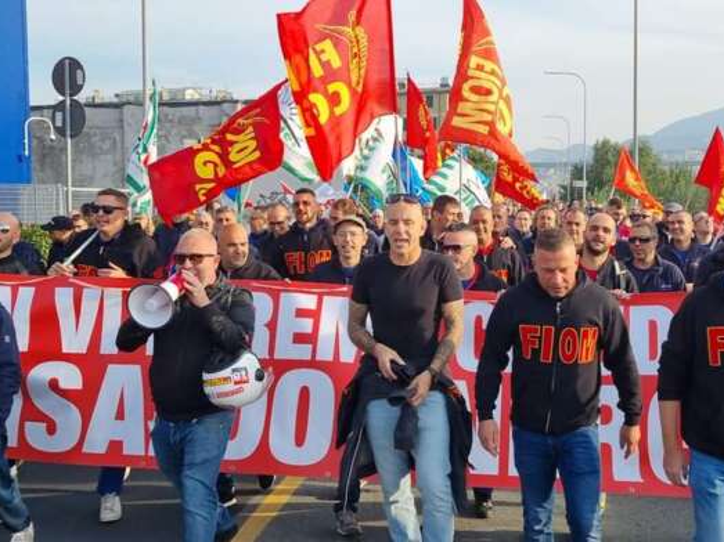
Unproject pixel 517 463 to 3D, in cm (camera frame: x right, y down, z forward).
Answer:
(67, 83, 431)

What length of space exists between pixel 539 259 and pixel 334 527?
7.40ft

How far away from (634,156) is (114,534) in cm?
1942

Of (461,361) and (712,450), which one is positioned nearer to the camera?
(712,450)

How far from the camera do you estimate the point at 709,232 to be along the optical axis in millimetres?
10218

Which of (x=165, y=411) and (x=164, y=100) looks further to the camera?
(x=164, y=100)

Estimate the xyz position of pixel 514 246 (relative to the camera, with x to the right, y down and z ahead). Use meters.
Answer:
(1.30, -0.21, 8.50)

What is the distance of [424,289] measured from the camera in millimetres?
4529

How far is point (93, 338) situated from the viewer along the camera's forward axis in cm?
646

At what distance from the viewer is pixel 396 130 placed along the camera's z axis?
28.0 ft

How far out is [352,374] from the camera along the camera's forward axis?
624cm

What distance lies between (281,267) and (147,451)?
2.88 m

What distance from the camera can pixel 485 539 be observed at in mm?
5401

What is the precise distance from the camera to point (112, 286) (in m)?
6.49

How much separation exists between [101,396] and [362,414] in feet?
7.75

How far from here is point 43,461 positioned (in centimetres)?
628

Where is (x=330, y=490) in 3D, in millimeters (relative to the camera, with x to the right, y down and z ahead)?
(-204, 1408, 6439)

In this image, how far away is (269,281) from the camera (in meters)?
6.59

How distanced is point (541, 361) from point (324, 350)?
2.34 meters

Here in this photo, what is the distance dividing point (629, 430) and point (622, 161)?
46.0 feet

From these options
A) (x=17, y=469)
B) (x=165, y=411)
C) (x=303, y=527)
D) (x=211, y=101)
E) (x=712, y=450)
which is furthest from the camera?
(x=211, y=101)

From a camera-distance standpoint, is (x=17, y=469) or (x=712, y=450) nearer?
(x=712, y=450)

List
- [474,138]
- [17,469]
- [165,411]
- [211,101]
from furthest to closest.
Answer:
[211,101]
[474,138]
[17,469]
[165,411]
